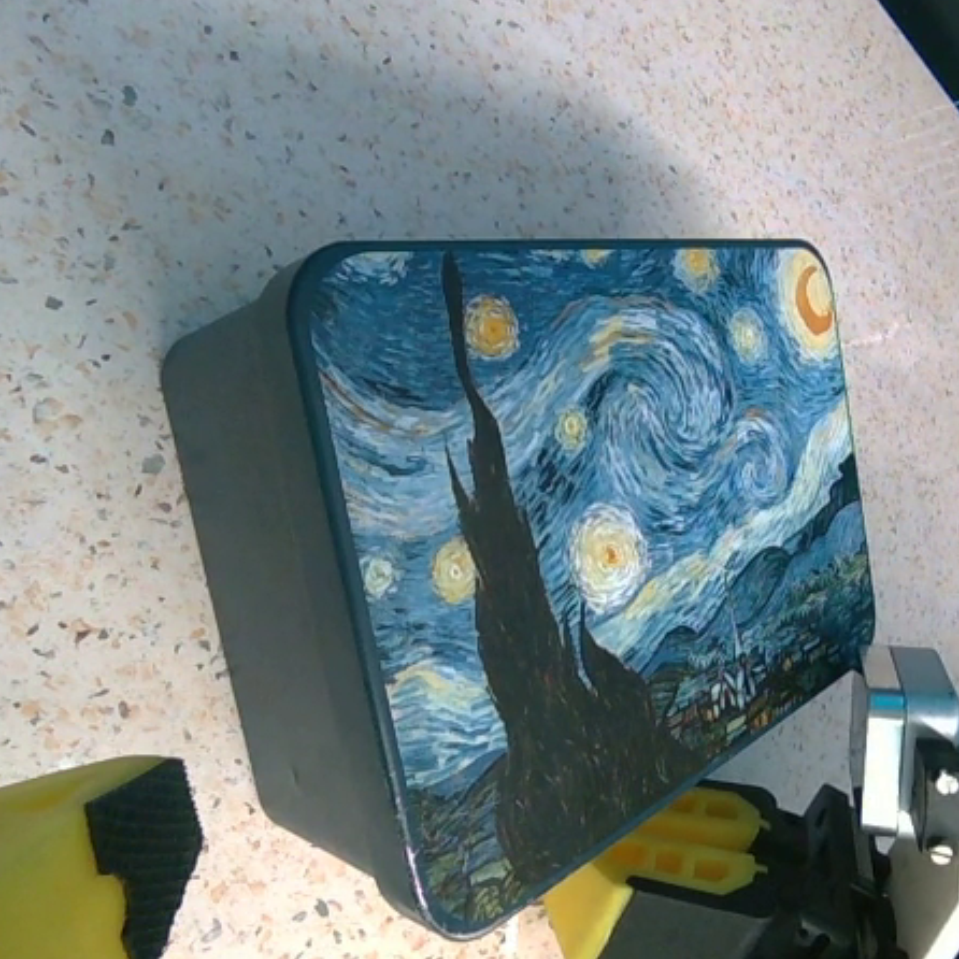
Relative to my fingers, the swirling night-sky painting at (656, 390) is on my right.
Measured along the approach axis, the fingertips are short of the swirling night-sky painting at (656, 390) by 11.7cm.
